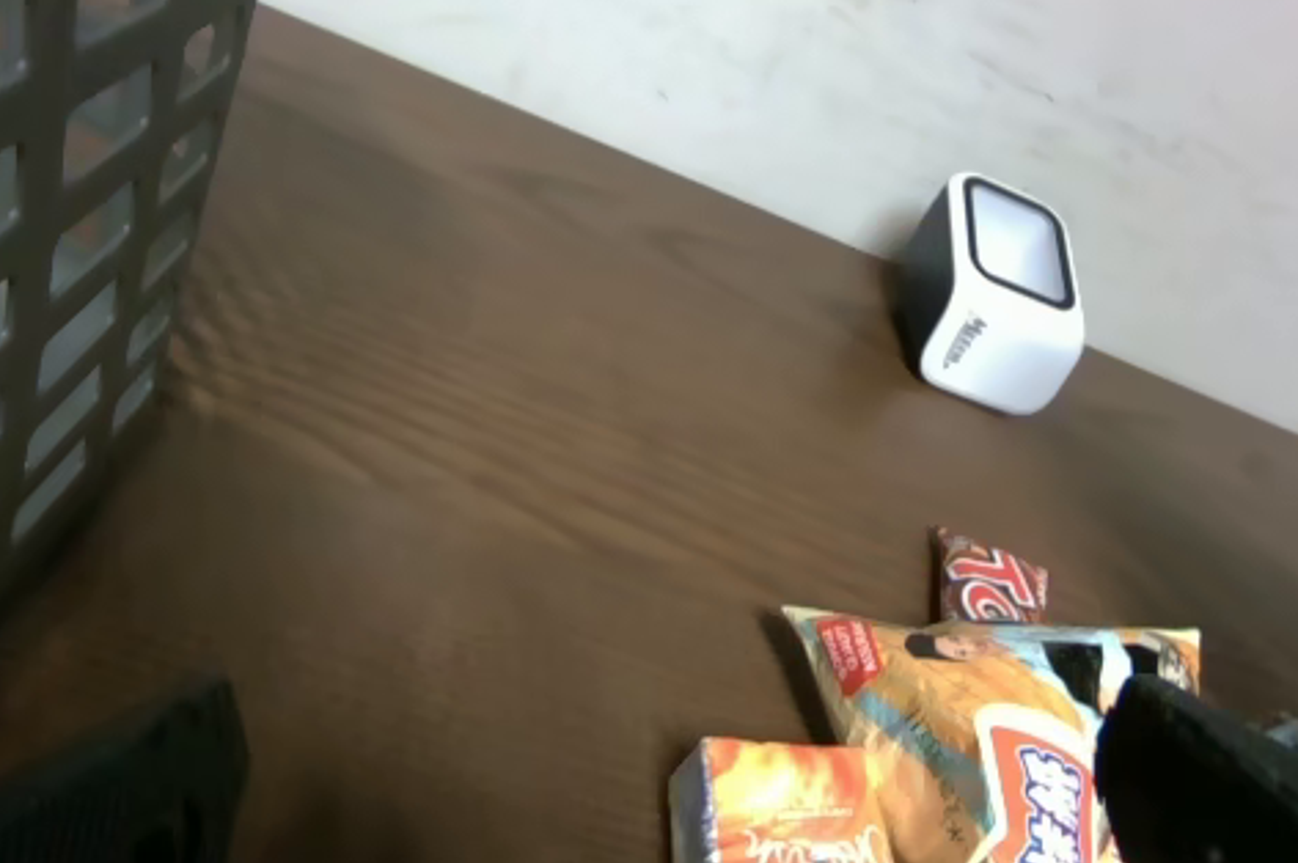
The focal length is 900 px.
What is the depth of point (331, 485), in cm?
28.6
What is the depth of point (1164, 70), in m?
0.530
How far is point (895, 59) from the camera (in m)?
0.531
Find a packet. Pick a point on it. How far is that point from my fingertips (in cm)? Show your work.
Where the fingertips would meet: at (654, 729), depth ≈ 9.5 cm
Packet: at (776, 825), depth ≈ 22.4 cm
Forward = object depth − fingertip depth = 22.4 − 9.5 = 12.9 cm
Right of the fingertips ≈ 3.0 cm
Down from the fingertips ≈ 7.0 cm
Straight-line distance = √(forward² + right² + down²) = √(12.9² + 3.0² + 7.0²) = 15.0 cm
